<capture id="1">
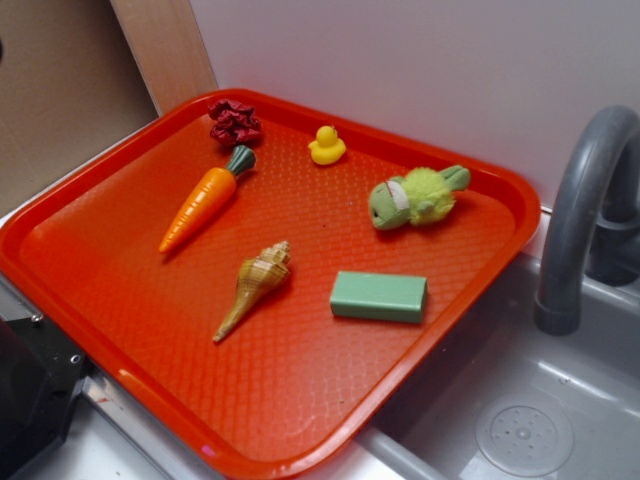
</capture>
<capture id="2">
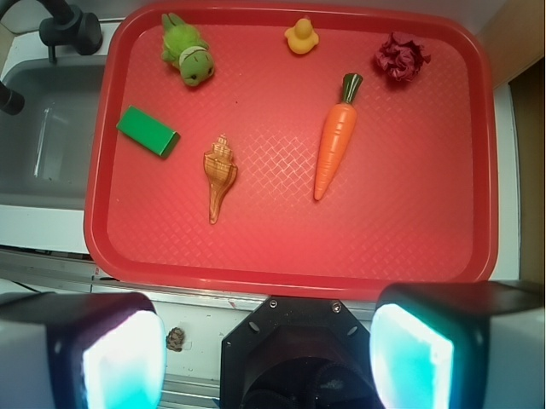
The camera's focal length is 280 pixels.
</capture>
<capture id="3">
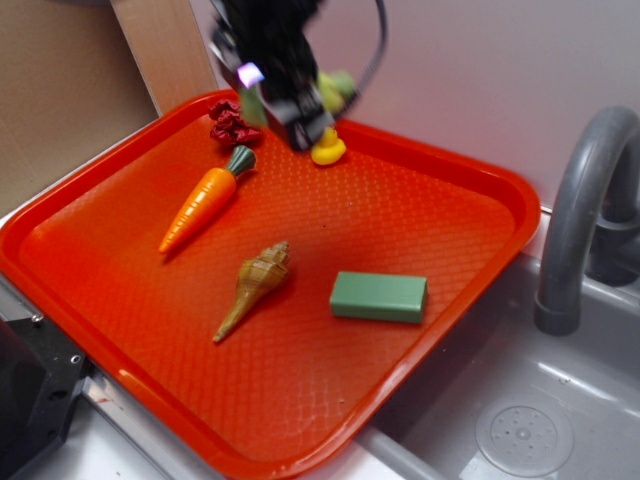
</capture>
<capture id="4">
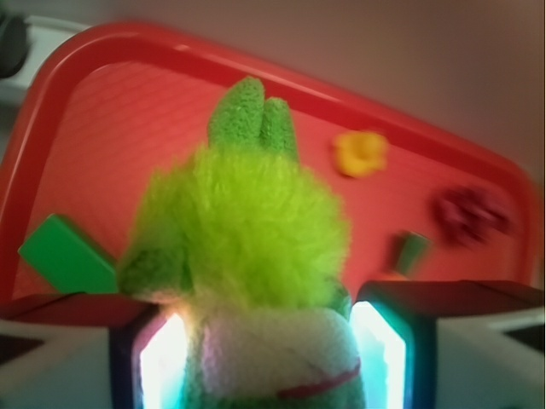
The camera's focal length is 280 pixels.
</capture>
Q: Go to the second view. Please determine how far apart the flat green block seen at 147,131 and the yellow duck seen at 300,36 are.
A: I get 19.0 cm.
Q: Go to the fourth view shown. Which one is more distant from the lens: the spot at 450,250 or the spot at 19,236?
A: Looks like the spot at 450,250.
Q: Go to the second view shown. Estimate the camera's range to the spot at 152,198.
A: The depth is 29.3 cm.
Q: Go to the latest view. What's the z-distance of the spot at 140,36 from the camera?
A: Around 17.3 cm.
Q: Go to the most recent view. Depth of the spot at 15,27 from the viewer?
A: The camera is 14.5 cm from the spot at 15,27.
